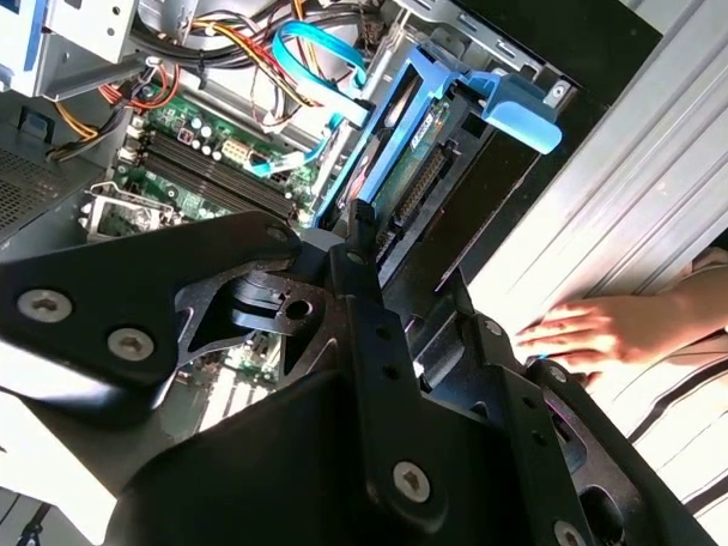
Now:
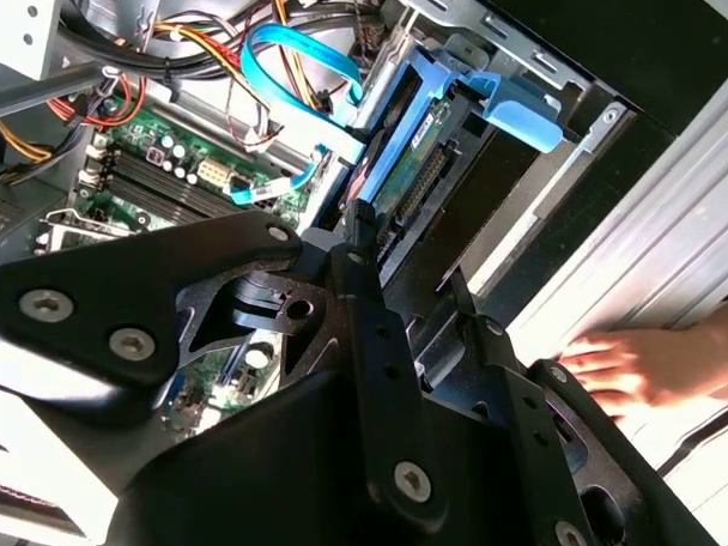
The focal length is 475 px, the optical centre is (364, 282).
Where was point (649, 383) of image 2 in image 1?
[621, 343]
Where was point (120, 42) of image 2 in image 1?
[162, 36]
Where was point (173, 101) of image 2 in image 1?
[201, 88]
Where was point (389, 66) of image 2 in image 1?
[387, 54]
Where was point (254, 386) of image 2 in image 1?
[267, 346]
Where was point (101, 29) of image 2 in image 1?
[147, 25]
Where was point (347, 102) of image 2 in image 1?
[353, 86]
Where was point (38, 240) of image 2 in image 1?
[83, 209]
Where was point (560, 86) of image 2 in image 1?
[519, 68]
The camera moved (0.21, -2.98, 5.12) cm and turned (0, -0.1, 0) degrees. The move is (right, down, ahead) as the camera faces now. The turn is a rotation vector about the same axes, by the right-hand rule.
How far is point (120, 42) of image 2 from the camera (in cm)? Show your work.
Match in image 1: (162, 36)
Lens distortion: small
With the camera's turn undone = (162, 36) rotated by (0, 0.1, 0) degrees = (163, 36)
Parallax in x = 163 − 120 = 43 px
Pixels from centre = 163 − 364 = -201 px
Depth = (focal length × move right − pixels from centre × move ahead) ÷ parallax = (475 × 0.21 − (-201) × 5.12) ÷ 43 = (99.75 − (-1029.12)) ÷ 43 = 1128.87 ÷ 43 = 26.3 cm
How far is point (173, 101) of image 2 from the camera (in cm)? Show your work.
Match in image 1: (201, 88)
Lens distortion: small
With the camera's turn undone = (201, 88) rotated by (0, 0.1, 0) degrees = (202, 88)
Parallax in x = 202 − 173 = 29 px
Pixels from centre = 202 − 364 = -162 px
Depth = (focal length × move right − pixels from centre × move ahead) ÷ parallax = (475 × 0.21 − (-162) × 5.12) ÷ 29 = (99.75 − (-829.44)) ÷ 29 = 929.19 ÷ 29 = 32.0 cm
